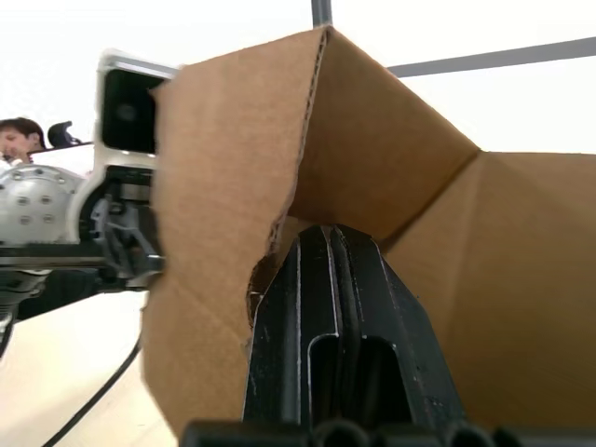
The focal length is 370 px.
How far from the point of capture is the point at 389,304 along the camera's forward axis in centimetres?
6.5

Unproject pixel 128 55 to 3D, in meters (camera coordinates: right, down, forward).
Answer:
(-0.084, -0.082, 0.179)

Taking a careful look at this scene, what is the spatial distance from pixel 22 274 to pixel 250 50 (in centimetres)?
24.4

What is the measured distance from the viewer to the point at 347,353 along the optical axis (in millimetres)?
60

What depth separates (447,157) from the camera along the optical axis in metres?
0.11

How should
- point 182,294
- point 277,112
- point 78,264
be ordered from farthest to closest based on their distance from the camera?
point 78,264, point 182,294, point 277,112

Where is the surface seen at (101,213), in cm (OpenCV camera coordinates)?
(-9.5, -0.4, 17.5)

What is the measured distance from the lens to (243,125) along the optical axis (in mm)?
79

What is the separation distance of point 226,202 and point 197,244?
0.65 inches

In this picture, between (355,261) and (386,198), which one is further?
(386,198)

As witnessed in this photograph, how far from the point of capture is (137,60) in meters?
0.17

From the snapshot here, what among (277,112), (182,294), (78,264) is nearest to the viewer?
(277,112)

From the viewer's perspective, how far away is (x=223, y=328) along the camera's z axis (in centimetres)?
8.1

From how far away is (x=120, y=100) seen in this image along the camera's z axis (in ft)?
0.57

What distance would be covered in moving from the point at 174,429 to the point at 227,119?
0.263ft

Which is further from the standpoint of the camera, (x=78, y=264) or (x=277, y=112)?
(x=78, y=264)

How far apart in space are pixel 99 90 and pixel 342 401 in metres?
0.17

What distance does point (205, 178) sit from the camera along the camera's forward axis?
0.299 ft

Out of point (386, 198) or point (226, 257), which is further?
point (386, 198)

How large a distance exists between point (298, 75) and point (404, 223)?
74mm

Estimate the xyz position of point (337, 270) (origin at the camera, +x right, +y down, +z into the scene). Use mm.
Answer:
(8, 9, 71)

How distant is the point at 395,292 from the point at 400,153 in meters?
0.05

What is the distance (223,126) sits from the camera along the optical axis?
85mm
